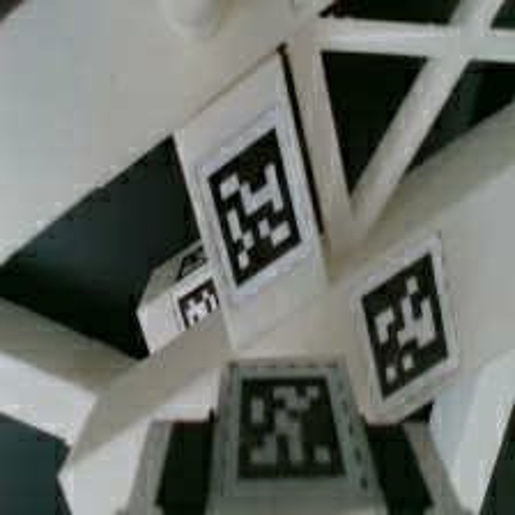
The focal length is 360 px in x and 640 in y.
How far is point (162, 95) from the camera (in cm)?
9.2
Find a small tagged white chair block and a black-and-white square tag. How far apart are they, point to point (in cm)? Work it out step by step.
Small tagged white chair block: pixel (242, 162), depth ~ 9.6 cm
Black-and-white square tag: pixel (403, 311), depth ~ 10.2 cm
Gap in the image plane ~ 5.0 cm
Depth gap = 10.2 - 9.6 = 0.6 cm
Total distance = sqrt(gap in the image plane**2 + depth gap**2) = sqrt(5.0**2 + 0.6**2) = 5.0 cm
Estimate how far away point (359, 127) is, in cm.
18.8
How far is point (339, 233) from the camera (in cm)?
10.6
